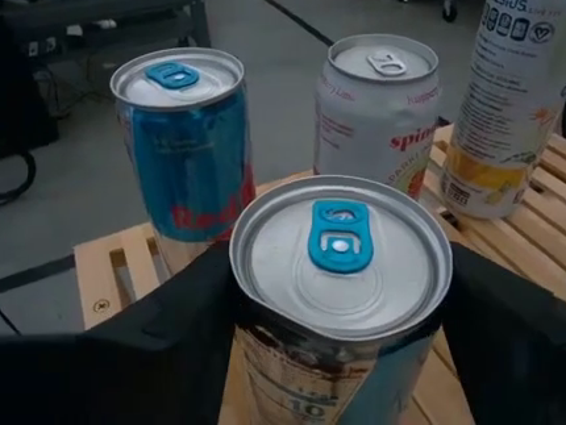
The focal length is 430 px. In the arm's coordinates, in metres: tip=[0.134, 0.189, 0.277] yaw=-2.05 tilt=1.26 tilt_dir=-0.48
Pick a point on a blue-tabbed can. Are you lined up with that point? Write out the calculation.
Blue-tabbed can: at (338, 296)
Going straight down, the gripper lands at: (343, 266)
Error right in the picture ≈ -0.003 m
Error up in the picture ≈ -0.020 m
Picture right, in the arm's axes = (cos(yaw), sin(yaw)) = (cos(-2.05), sin(-2.05)) = (-0.461, -0.887)
Picture up, in the arm's axes = (-sin(yaw), cos(yaw)) = (0.887, -0.461)
Move = error right × picture right + error up × picture up = -0.003 × (-0.461, -0.887) + (-0.020) × (0.887, -0.461) = (-0.016, 0.012) m
Target = tip + move = (0.134, 0.189) + (-0.016, 0.012) = (0.118, 0.201) m
Length of the move = √((-0.016)² + 0.012²) = 0.02000 m
Lined up (within 0.02 m)? 0.02000 ≥ 0.02, so no
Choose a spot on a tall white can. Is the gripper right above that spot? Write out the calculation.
Tall white can: at (524, 80)
Going straight down, the gripper lands at: (343, 266)
Error right in the picture ≈ 0.104 m
Error up in the picture ≈ 0.138 m
Picture right, in the arm's axes = (cos(yaw), sin(yaw)) = (cos(-2.05), sin(-2.05)) = (-0.461, -0.887)
Picture up, in the arm's axes = (-sin(yaw), cos(yaw)) = (0.887, -0.461)
Move = error right × picture right + error up × picture up = 0.104 × (-0.461, -0.887) + 0.138 × (0.887, -0.461) = (0.074, -0.156) m
Target = tip + move = (0.134, 0.189) + (0.074, -0.156) = (0.208, 0.033) m
Length of the move = √(0.074² + (-0.156)²) = 0.173 m
Lined up (within 0.02 m)? 0.173 ≥ 0.02, so no
